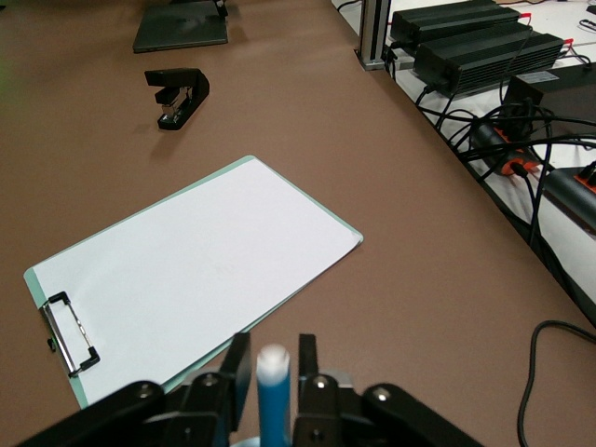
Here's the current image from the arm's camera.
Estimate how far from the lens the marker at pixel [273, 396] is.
15.0cm or so.
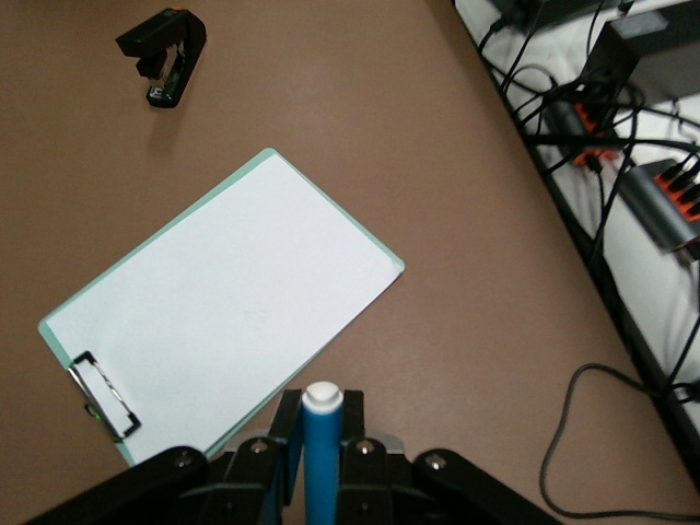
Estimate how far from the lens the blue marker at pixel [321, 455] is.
14.8cm or so.
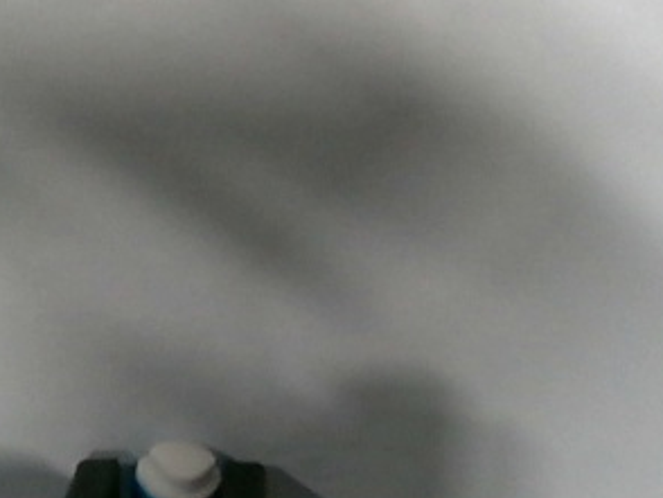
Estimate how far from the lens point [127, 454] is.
16.0cm or so.
